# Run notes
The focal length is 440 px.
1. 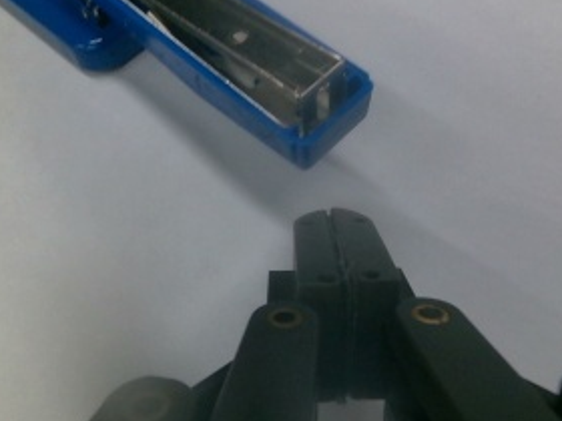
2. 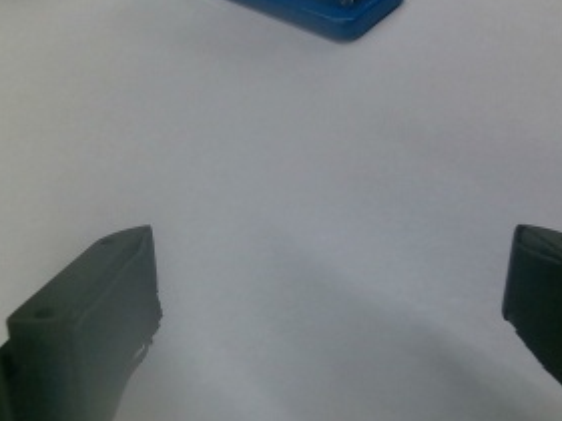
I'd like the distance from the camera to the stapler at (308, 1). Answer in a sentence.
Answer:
Measured from the camera, the stapler at (308, 1) is 22.0 centimeters away.
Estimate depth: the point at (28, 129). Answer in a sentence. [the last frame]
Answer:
The depth of the point at (28, 129) is 22.2 centimeters.
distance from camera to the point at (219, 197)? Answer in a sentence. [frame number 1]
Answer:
The z-distance from the camera to the point at (219, 197) is 12.5 centimeters.
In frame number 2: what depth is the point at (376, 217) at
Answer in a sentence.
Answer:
Measured from the camera, the point at (376, 217) is 15.7 centimeters away.
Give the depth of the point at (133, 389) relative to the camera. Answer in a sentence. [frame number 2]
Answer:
The range from the camera to the point at (133, 389) is 13.8 centimeters.
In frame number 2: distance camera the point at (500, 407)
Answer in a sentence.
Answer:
The point at (500, 407) sits 11.7 centimeters from the camera.
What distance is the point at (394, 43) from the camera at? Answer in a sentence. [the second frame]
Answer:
The distance from the camera to the point at (394, 43) is 20.9 centimeters.
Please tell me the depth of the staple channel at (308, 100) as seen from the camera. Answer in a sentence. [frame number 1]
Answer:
Measured from the camera, the staple channel at (308, 100) is 9.0 centimeters away.
